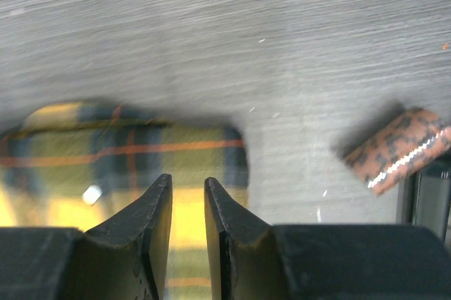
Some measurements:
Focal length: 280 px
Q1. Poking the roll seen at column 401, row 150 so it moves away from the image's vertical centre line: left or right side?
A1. Left

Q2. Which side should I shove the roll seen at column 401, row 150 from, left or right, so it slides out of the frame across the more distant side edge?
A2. Right

